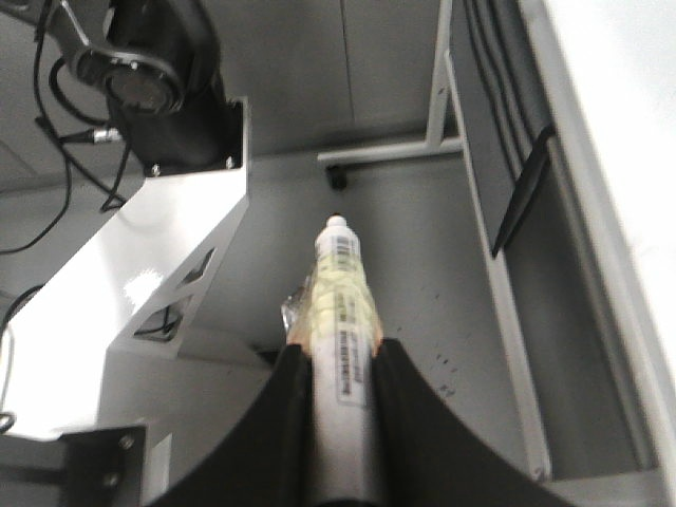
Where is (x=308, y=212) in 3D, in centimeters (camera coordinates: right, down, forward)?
(-8.5, -7.6, 131.2)

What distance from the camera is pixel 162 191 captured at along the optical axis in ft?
1.627

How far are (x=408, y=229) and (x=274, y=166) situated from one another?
40.6cm

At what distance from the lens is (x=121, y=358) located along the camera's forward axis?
0.539 meters

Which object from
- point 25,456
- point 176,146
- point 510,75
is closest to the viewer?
point 25,456

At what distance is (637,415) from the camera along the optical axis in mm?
311

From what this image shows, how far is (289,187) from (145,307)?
865 mm

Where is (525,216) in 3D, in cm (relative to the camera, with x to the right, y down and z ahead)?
(22.2, -3.2, 62.8)

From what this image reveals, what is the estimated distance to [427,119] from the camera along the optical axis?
122.2 centimetres

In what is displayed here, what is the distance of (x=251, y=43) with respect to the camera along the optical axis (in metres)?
1.028

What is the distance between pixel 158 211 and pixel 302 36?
646 mm

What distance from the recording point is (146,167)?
1.640 feet

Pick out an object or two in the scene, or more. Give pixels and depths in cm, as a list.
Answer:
- taped marker [340,290]: 12.6 cm

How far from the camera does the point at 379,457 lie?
0.284 feet

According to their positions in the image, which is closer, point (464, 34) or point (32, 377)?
point (32, 377)

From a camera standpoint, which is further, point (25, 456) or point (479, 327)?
point (479, 327)

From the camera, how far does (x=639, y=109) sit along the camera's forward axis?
0.330 metres

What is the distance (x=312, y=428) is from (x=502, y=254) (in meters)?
0.681
